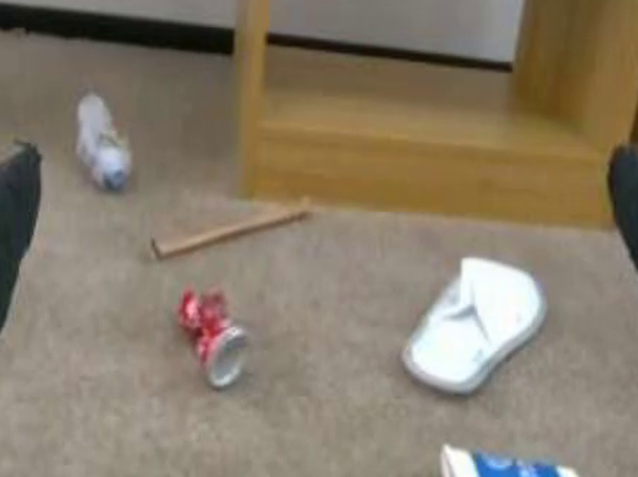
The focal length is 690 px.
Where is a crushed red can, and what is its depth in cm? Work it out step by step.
Position in the image: (220, 340)
Edge pixels: (196, 292), (236, 378)
Size in pixels = √((236 - 196)² + (378 - 292)²) = 95 px
True size ≈ 9.4 cm
Distance from the camera = focal length × true size / size in pixels = 690 × 9.4 / 95 = 68.3 cm
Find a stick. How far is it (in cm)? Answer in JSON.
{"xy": [166, 247], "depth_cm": 84.0}
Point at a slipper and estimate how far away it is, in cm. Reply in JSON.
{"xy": [488, 311], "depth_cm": 77.5}
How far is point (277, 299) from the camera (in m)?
0.798
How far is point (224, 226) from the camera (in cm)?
90.4
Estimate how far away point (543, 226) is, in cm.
104.6
